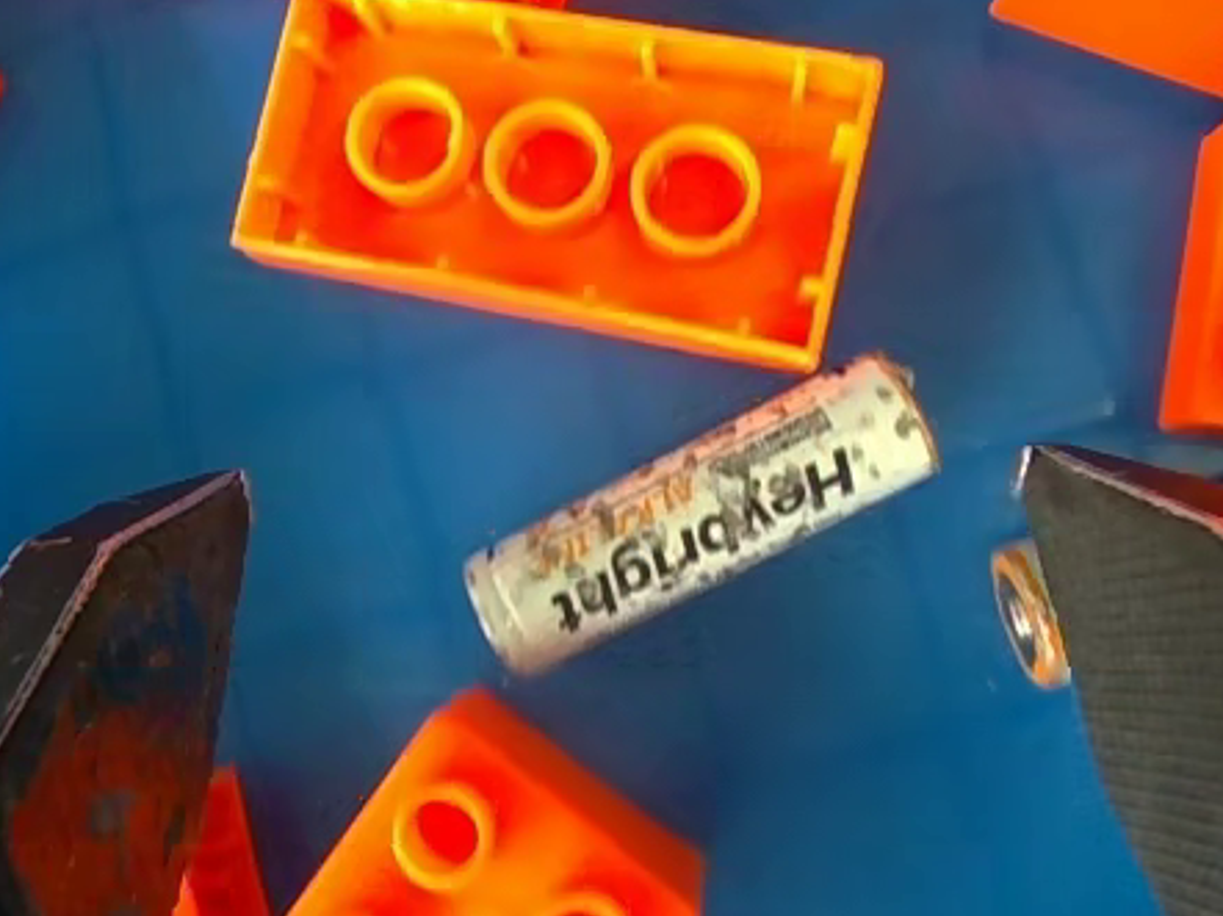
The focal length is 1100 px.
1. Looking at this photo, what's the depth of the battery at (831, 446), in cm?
Depth: 10.2 cm.
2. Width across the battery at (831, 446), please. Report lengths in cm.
Around 1.3 cm, I'd say.
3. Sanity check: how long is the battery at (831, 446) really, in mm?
Estimated 46 mm.
